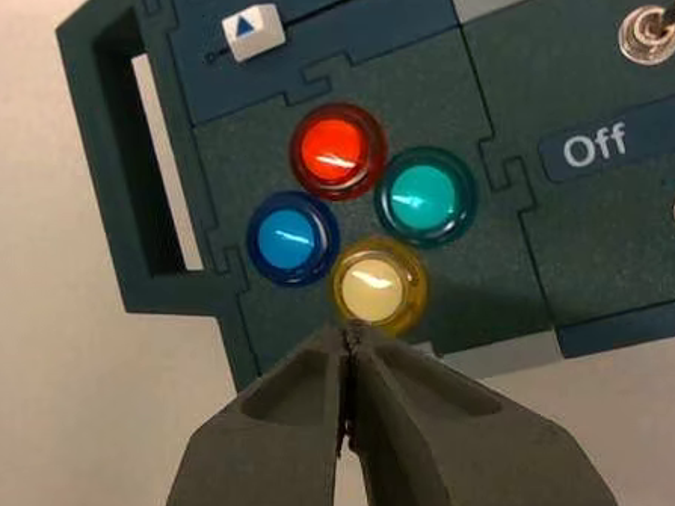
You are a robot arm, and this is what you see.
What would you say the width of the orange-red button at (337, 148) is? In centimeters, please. 3.2 cm
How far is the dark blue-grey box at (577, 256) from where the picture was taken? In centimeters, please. 19.1 cm
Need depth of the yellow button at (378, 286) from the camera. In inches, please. 8.1 in
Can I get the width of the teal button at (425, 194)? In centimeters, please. 3.0 cm
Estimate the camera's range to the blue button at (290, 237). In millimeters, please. 212 mm
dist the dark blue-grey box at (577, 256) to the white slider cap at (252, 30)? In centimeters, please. 12.3 cm
